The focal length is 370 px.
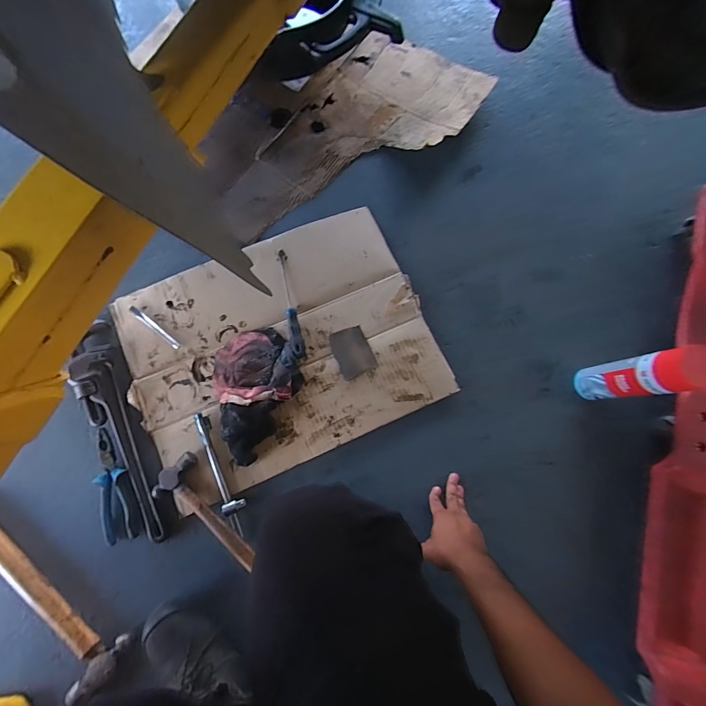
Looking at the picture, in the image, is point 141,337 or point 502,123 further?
point 502,123

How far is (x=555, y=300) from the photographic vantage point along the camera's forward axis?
0.846m

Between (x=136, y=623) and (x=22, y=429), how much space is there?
484mm

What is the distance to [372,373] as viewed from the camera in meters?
0.720

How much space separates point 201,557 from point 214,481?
129 millimetres

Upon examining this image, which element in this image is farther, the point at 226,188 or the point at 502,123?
the point at 502,123

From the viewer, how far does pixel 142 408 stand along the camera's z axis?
691 millimetres

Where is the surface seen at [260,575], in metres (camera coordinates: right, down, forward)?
(-0.109, 0.262, 0.434)

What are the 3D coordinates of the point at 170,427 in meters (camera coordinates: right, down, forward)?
(-0.345, 0.140, 0.695)

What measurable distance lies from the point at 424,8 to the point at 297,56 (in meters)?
0.408

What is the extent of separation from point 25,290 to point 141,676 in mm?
661

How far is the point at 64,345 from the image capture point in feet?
1.181

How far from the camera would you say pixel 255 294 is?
0.725m

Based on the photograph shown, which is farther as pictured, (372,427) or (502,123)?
(502,123)

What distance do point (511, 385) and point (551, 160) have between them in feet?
1.812

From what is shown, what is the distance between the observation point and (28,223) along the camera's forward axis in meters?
0.326

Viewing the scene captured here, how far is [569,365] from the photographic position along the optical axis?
78.7cm

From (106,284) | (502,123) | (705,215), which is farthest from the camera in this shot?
(502,123)

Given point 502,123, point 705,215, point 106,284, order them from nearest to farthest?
1. point 106,284
2. point 705,215
3. point 502,123

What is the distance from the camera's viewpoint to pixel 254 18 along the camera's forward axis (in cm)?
42.6

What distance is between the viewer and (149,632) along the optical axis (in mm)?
591

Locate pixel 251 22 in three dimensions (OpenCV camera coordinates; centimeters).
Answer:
(-11.7, -38.0, 42.4)

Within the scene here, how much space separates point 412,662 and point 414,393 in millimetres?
414
